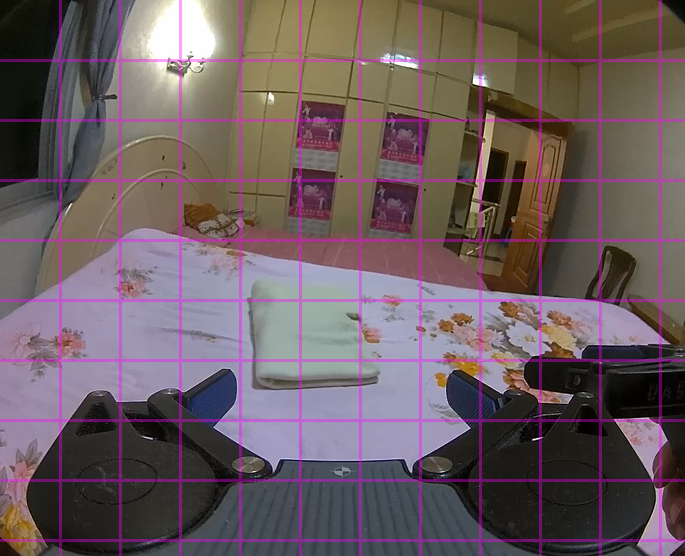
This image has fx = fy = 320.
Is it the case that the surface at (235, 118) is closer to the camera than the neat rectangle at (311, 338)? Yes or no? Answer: No
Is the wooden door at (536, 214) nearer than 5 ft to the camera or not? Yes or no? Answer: No
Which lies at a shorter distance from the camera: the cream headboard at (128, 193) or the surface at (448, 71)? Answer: The cream headboard at (128, 193)
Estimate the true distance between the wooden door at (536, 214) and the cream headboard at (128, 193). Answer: Approx. 12.0 ft
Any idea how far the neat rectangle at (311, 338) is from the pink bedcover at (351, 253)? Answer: Approx. 4.9 ft
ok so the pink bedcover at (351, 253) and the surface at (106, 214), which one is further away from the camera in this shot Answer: The pink bedcover at (351, 253)
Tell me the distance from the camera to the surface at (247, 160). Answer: Approx. 8.6 ft
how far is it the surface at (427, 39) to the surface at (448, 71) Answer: Approx. 1.2 ft
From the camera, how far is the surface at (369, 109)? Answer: Approx. 8.0 ft
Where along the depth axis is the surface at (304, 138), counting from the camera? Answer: Approx. 8.4 ft
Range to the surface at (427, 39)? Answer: Approx. 6.8 ft
